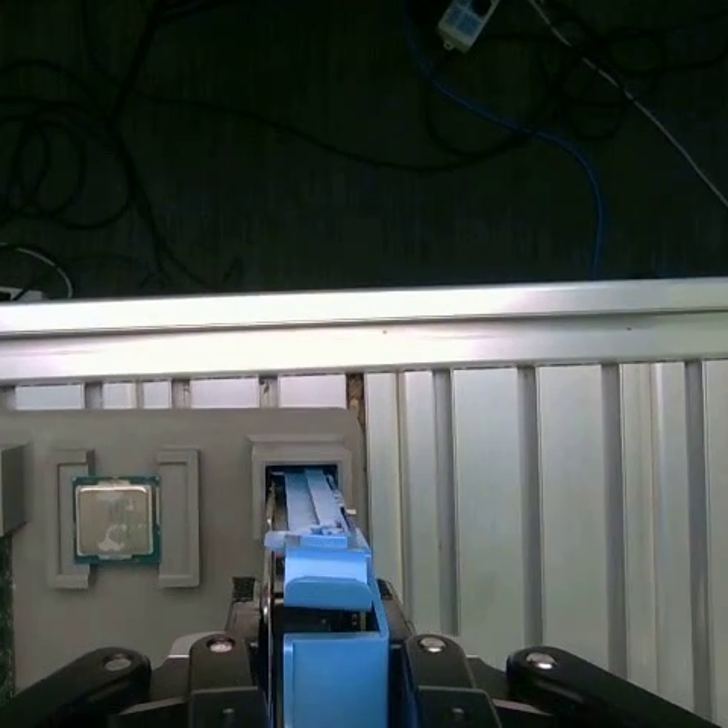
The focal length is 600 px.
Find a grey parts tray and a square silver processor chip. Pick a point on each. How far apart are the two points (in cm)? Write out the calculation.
Grey parts tray: at (211, 455), depth ≈ 26.4 cm
Square silver processor chip: at (112, 508), depth ≈ 25.3 cm
Offset across the image ≈ 4.6 cm
Depth offset = 26.4 - 25.3 = 1.1 cm
Distance = √(offset across the image² + depth offset²) = √(4.6² + 1.1²) = 4.7 cm
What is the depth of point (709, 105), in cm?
112.7
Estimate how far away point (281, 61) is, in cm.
110.8
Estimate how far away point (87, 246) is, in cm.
111.2
